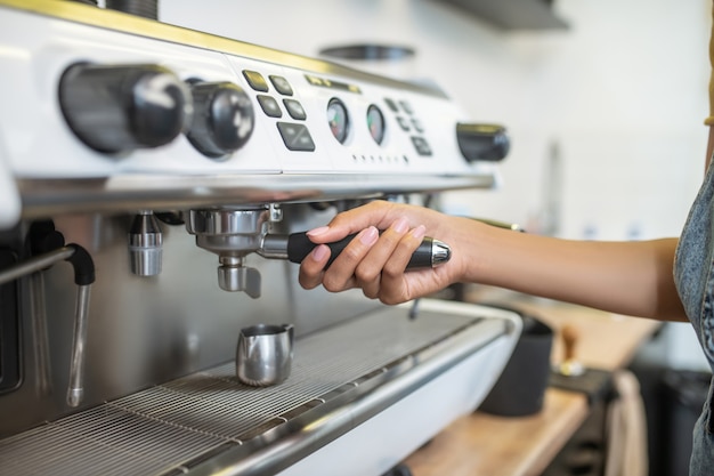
depth of the black control knob @ (123,105)
Give it in meters. No need to be exact. Use a full sentence.
Answer:
The black control knob @ (123,105) has a depth from the camera of 0.65 m.
Who's farther from the camera here, point (106,148) or point (108,277)? Use a full sentence.
Answer:
Of point (106,148) and point (108,277), the more remote from the camera is point (108,277).
How far does the camera sit from the small metal milk pitcher @ (265,354) (meters)? No need to be exact. Use a full sentence.
Answer:
Relative to the camera, the small metal milk pitcher @ (265,354) sits at a depth of 0.94 m.
